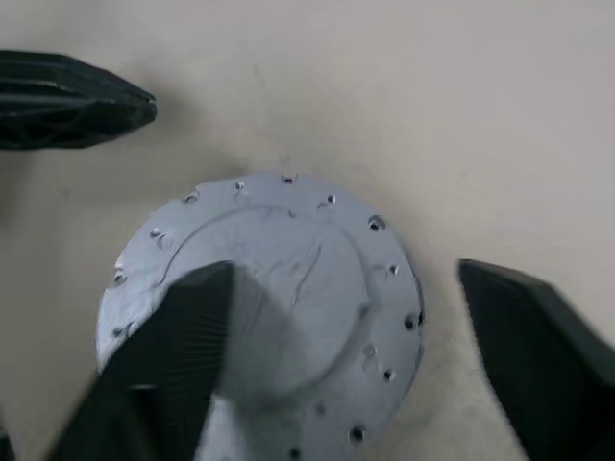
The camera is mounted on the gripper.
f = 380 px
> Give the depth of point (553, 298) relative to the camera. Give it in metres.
0.070 metres
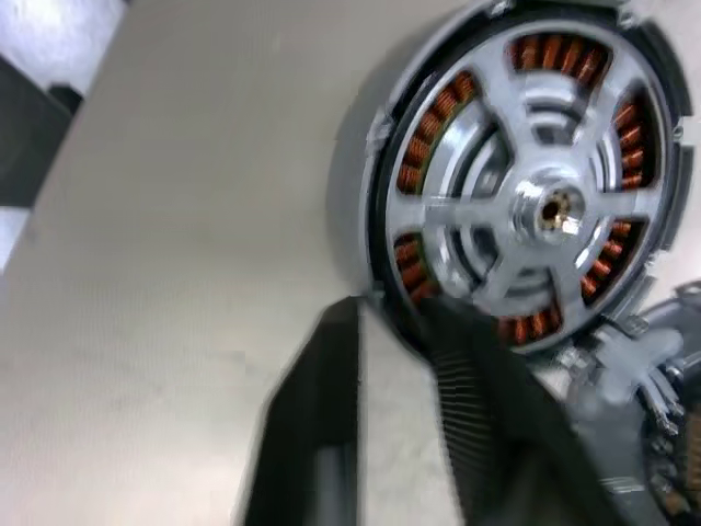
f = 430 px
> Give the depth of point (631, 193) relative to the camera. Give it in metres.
0.107 metres
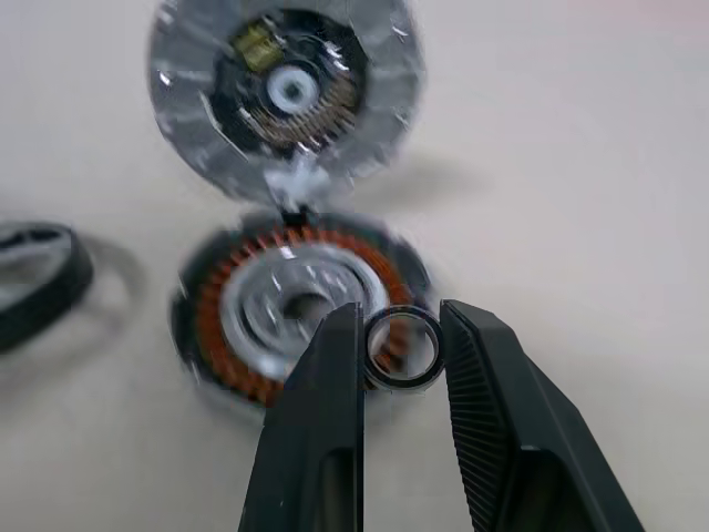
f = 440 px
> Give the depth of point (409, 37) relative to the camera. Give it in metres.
0.146 metres
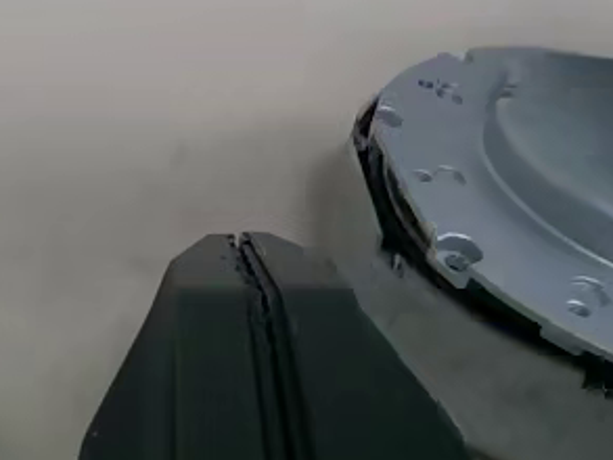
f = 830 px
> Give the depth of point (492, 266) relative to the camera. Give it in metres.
0.124 metres
